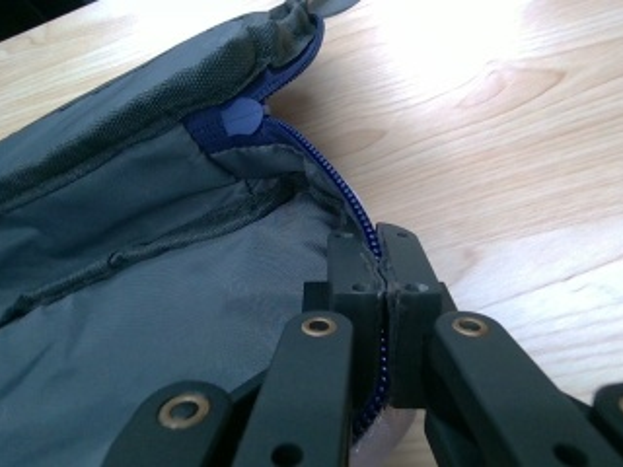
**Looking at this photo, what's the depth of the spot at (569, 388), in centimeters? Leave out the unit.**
10.9

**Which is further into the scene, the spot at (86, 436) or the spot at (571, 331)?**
spot at (86, 436)

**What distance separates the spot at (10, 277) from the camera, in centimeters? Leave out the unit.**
19.2

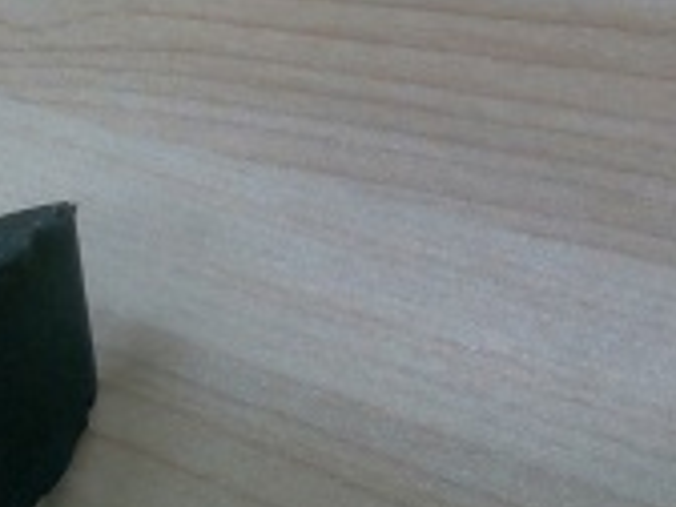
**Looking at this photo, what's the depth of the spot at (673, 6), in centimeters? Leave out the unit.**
11.3

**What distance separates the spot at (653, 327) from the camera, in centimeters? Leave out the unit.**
9.8

